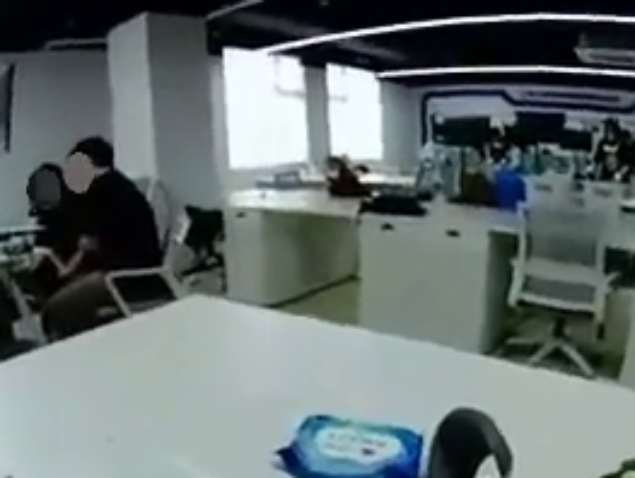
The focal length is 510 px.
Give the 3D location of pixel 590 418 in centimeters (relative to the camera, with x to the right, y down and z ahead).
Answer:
(43.5, 25.5, 68.2)

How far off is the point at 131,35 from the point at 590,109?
5.59 metres

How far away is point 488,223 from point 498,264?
227 millimetres

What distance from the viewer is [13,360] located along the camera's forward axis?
94.9cm

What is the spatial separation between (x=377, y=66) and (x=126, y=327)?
6.55m

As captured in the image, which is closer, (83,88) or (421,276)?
(421,276)

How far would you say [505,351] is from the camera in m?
2.83

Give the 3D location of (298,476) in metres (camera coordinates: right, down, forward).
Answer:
(-0.019, 0.290, 0.579)

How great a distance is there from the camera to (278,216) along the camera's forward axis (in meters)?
3.60

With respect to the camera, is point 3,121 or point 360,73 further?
point 360,73

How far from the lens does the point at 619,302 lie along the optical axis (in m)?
2.36

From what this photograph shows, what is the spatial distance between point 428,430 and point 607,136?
5697 mm

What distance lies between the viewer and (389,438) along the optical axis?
62.0 cm

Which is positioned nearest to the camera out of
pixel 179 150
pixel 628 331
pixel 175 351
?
pixel 175 351

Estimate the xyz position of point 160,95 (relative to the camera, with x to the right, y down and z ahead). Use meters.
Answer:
(-1.382, -1.361, 4.423)

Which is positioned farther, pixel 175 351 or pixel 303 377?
pixel 175 351

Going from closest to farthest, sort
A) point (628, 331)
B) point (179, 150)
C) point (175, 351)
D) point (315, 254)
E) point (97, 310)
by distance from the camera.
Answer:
point (175, 351) → point (97, 310) → point (628, 331) → point (315, 254) → point (179, 150)

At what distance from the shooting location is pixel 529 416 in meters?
0.70

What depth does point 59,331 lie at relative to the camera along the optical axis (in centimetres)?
207.6

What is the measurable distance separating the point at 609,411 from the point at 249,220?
118.65 inches

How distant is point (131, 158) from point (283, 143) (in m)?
2.10

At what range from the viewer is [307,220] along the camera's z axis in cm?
388.6

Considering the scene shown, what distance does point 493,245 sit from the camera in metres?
2.61
